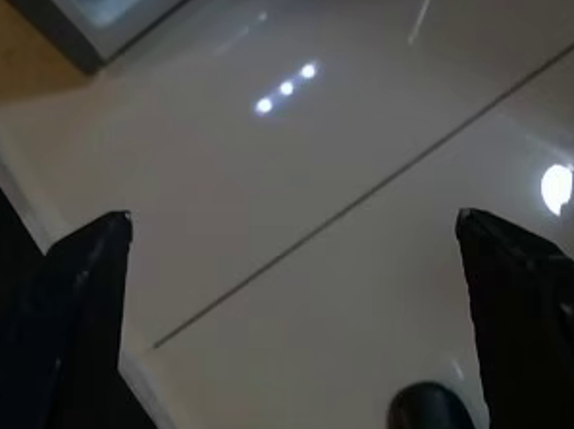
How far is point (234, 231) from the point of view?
2.352 ft

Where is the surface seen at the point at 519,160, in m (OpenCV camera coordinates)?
(0.206, -0.049, 0.707)

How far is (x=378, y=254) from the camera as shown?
706mm

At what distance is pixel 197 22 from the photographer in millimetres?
740

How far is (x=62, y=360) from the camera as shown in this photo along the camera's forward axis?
7.6 centimetres

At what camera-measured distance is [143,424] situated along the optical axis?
70.0 cm

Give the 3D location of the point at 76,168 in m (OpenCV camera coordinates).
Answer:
(-0.199, -0.044, 0.731)

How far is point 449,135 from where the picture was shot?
714 mm

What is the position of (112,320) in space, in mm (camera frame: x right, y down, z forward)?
(-22, 13, 101)

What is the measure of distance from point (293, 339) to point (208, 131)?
204 mm

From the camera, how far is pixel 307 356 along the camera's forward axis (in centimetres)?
70.1

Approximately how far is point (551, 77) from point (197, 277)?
14.49 inches

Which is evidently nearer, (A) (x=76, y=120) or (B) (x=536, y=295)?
(B) (x=536, y=295)

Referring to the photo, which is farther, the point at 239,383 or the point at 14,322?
the point at 239,383

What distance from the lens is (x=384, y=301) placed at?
702 mm

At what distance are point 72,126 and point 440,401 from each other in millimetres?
413

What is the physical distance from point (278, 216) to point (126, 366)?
0.191 m

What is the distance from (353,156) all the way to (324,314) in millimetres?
144

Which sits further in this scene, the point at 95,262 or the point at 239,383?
the point at 239,383

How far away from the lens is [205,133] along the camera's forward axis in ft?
2.389

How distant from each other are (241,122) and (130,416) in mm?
283
